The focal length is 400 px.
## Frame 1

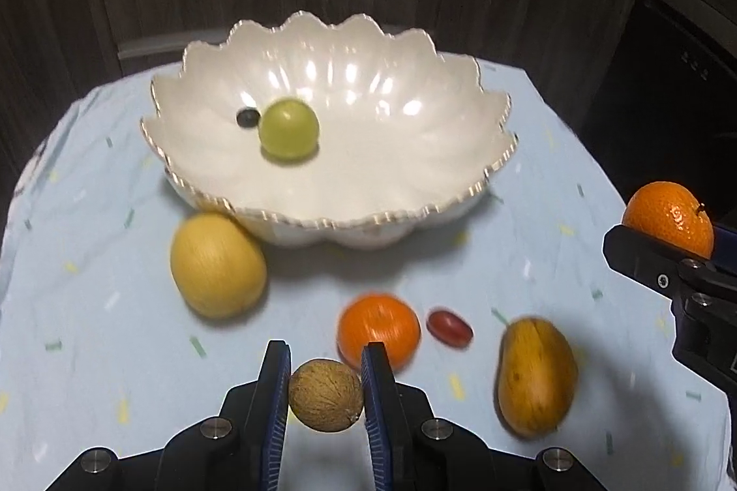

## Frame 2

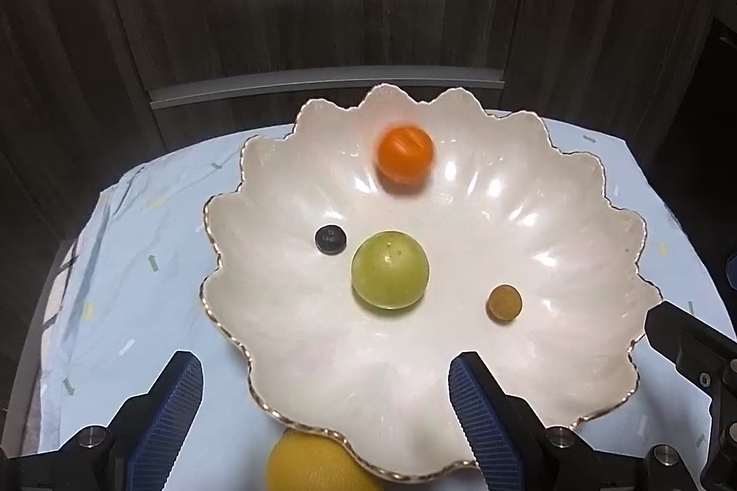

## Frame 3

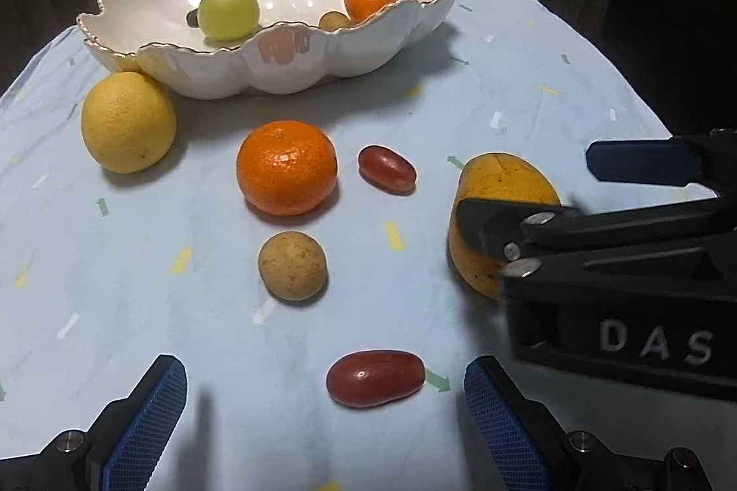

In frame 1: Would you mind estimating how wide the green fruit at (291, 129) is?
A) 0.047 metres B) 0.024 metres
A
